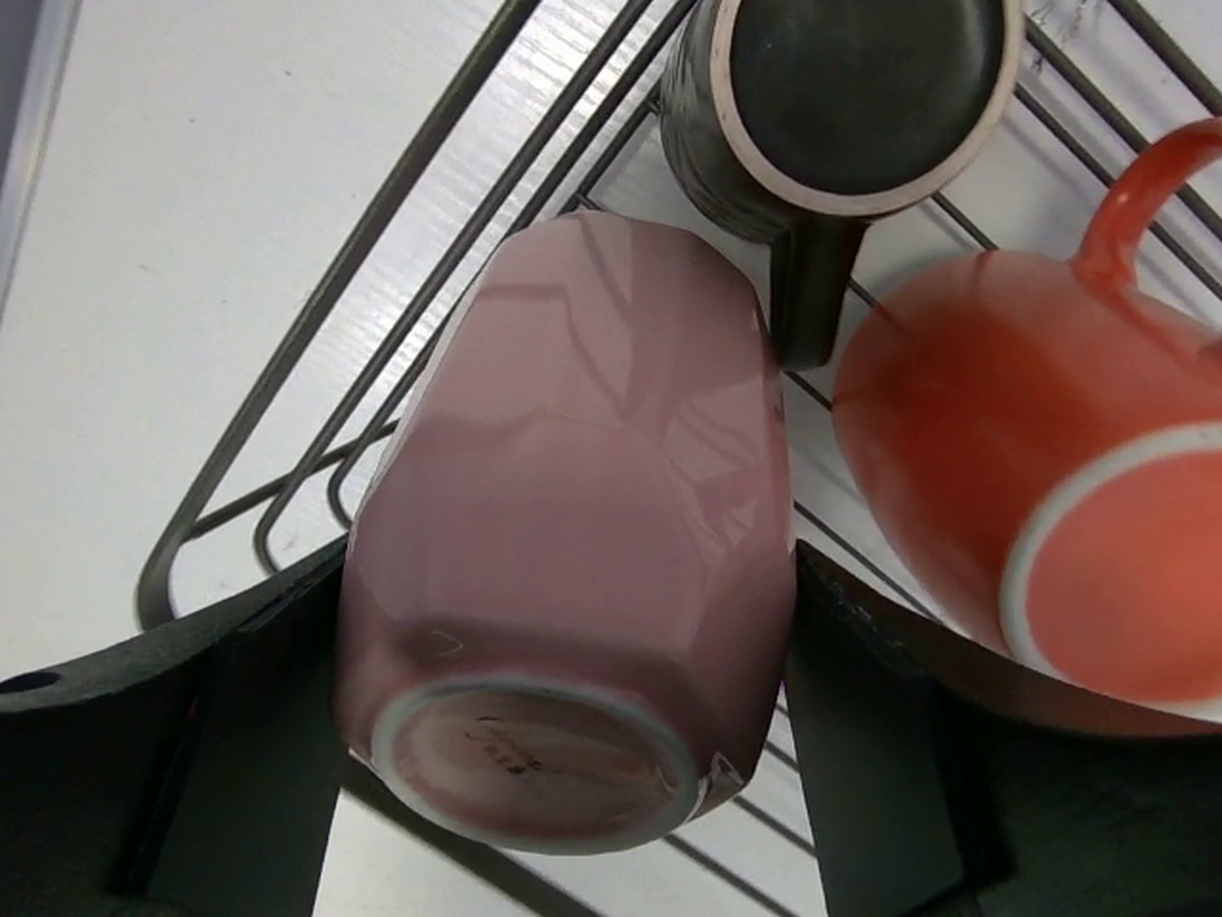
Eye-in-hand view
* **the pink faceted mug at pixel (566, 610) measured width:** 6.6 cm
* **the dark brown mug at pixel (816, 115) distance from the pink faceted mug at pixel (566, 610):** 9.0 cm
* **the pink faceted mug at pixel (566, 610) long side:** 11.7 cm
